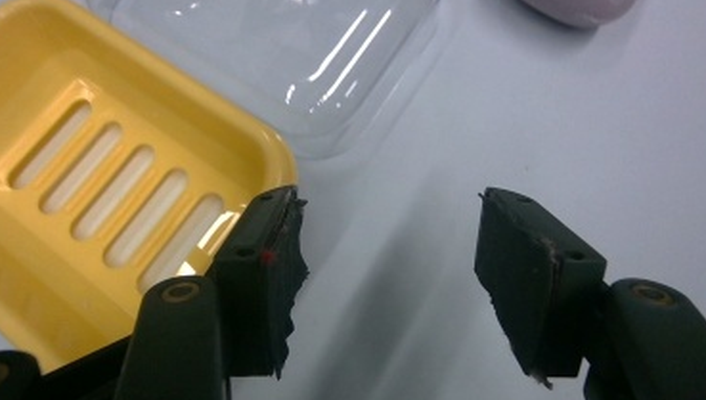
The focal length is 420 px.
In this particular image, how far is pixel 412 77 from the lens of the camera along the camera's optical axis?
0.170 metres

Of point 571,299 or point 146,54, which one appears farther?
point 146,54

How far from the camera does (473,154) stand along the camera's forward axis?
0.523 feet

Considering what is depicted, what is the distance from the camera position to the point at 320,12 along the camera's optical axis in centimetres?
18.2

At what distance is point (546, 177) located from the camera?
0.155 meters

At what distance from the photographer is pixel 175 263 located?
14.7 cm

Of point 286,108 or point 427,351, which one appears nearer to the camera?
point 427,351

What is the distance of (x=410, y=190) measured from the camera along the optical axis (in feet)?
0.515

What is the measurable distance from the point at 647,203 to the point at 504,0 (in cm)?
10.0

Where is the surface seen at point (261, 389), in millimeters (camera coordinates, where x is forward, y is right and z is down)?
(141, -31, 65)

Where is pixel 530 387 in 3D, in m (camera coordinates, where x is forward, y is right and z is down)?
(0.135, 0.059, 0.062)

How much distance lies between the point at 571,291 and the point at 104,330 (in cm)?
14.1

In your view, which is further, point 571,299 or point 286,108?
point 286,108

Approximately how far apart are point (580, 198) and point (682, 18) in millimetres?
91

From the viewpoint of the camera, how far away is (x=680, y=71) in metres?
0.163

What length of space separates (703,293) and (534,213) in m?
0.101

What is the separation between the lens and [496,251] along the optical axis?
0.092 m

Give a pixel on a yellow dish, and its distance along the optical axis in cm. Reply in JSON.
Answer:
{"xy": [62, 169], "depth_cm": 15.9}
